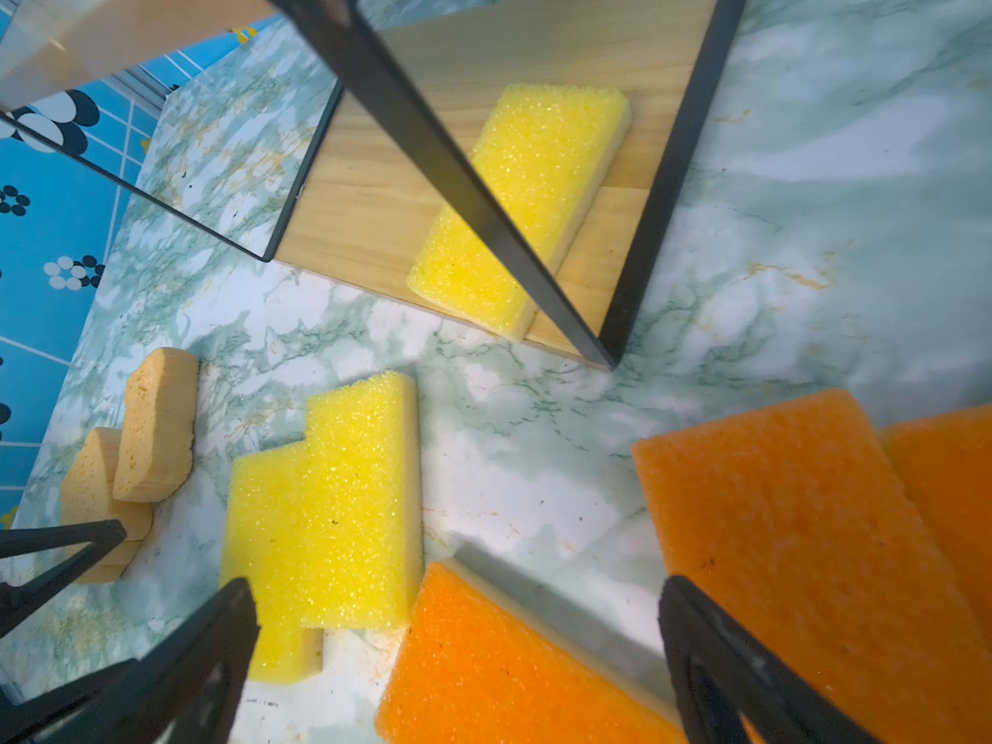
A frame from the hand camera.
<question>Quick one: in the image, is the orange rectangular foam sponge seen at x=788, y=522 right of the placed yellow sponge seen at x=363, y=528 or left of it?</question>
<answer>right</answer>
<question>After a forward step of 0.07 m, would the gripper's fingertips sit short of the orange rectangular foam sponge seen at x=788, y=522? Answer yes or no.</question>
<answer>no</answer>
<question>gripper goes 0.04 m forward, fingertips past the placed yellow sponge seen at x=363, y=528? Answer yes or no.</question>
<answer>no</answer>
